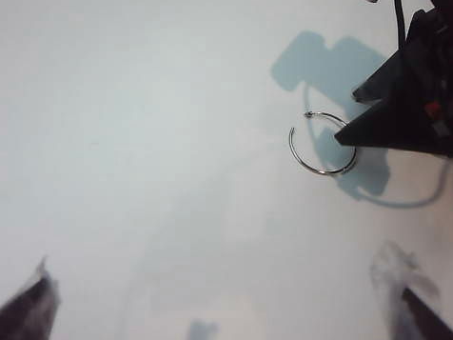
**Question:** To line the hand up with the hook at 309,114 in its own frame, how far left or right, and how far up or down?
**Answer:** right 48mm and down 86mm

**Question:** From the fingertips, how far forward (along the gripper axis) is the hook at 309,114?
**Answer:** 245mm

